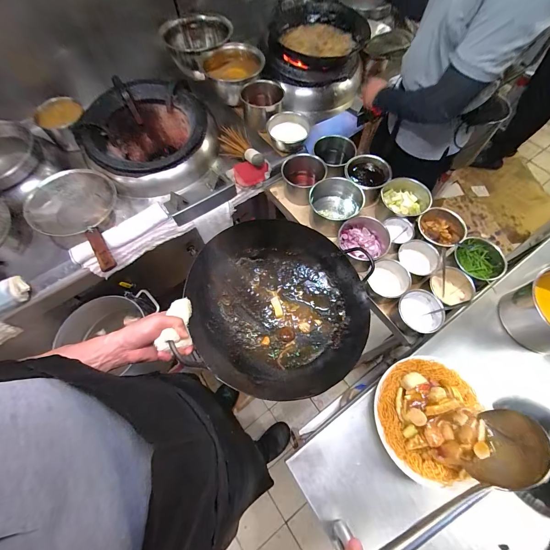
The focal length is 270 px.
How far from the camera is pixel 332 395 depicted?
134.6 centimetres

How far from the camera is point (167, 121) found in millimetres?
1175

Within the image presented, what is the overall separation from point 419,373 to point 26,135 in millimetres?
1546

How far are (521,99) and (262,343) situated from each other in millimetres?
2286

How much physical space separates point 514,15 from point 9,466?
3.501ft

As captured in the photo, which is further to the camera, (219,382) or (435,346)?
(435,346)

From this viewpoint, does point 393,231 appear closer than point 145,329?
No

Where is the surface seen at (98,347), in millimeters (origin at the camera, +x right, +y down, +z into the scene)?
(-295, 121, 444)

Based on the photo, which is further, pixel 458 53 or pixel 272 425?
pixel 272 425

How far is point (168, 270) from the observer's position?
1.074m

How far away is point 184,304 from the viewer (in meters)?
0.539

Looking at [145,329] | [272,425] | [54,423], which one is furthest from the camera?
[272,425]

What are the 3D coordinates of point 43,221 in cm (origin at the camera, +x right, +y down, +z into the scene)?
(-78.2, -18.0, 89.7)

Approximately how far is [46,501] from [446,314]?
84.8 cm

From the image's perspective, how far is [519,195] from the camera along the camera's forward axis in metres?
1.805

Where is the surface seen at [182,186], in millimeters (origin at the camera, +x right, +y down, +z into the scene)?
(-364, -349, 1046)

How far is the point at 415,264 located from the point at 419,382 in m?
0.360

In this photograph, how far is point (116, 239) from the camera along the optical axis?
34.02 inches

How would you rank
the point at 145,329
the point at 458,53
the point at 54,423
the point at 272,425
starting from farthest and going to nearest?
the point at 272,425, the point at 458,53, the point at 145,329, the point at 54,423

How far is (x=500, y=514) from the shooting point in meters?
0.535

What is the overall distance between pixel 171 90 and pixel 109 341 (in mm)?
1070

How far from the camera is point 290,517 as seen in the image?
1.131 meters

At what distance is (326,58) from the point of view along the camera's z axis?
1120 mm
